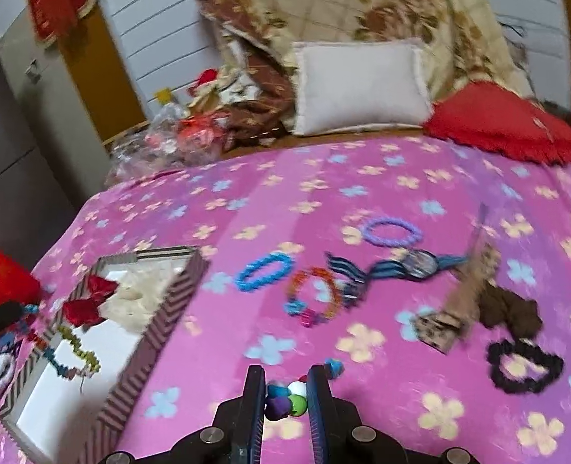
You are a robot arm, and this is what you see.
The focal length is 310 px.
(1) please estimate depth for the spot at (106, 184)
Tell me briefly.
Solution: 40 inches or so.
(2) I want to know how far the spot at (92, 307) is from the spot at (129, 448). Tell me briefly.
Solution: Roughly 9 inches.
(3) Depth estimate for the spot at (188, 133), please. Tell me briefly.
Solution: It's about 38 inches away.
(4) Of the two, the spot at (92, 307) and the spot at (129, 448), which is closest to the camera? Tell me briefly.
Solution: That would be the spot at (129, 448).
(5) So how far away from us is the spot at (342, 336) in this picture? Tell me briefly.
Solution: 11 inches from the camera.
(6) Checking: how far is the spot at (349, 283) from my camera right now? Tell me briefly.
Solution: 12 inches.
